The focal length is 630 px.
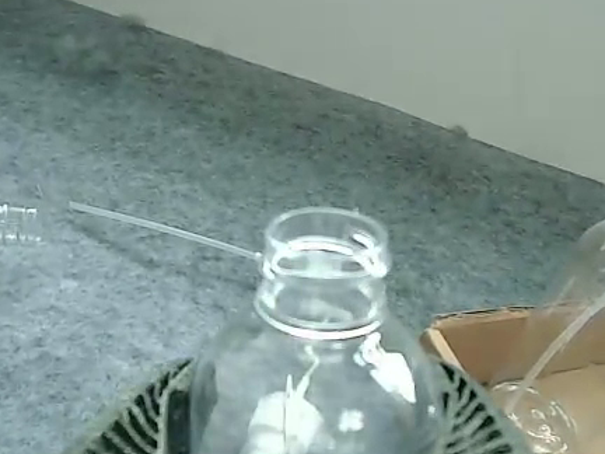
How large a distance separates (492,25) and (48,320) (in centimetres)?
31.0

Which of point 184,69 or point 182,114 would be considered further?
point 184,69

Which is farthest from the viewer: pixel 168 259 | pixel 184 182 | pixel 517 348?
pixel 184 182

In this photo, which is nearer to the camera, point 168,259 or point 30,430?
point 30,430

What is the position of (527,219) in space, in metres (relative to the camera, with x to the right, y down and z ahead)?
(0.131, -0.004, 0.370)

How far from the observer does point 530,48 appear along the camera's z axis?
1.306 ft

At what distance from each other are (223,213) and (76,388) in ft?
0.40

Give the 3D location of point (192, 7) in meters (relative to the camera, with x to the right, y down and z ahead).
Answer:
(-0.078, -0.154, 0.453)

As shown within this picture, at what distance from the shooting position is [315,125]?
0.41 meters

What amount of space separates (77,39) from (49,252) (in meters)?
0.21

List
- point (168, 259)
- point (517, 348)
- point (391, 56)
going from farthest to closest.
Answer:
point (391, 56), point (168, 259), point (517, 348)

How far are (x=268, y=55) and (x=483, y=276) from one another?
0.23m

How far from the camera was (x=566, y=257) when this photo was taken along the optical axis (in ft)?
1.14

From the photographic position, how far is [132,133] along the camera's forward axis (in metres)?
0.36

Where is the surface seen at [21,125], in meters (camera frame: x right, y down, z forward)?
(-0.151, -0.054, 0.341)

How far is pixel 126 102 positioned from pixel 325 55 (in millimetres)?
143

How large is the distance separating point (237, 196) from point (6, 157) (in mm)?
116

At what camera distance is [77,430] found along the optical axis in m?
0.21

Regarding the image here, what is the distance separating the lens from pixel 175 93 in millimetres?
402

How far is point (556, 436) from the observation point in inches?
9.67

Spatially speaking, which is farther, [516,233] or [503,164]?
[503,164]

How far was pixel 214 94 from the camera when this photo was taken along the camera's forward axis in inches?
16.20

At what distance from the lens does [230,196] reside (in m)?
0.33
